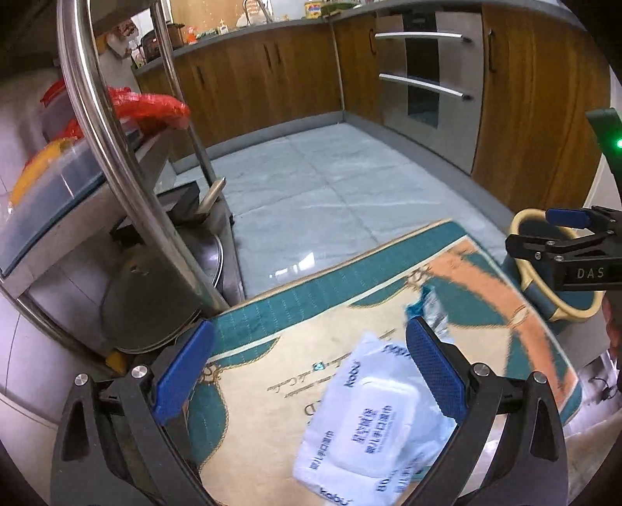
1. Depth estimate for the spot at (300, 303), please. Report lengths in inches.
12.7in
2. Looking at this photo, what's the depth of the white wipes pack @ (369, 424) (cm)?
17.1cm
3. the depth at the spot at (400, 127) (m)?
0.964m
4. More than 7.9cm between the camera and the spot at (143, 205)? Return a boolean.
true
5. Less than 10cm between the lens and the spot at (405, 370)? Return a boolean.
false
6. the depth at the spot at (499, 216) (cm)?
61.4cm
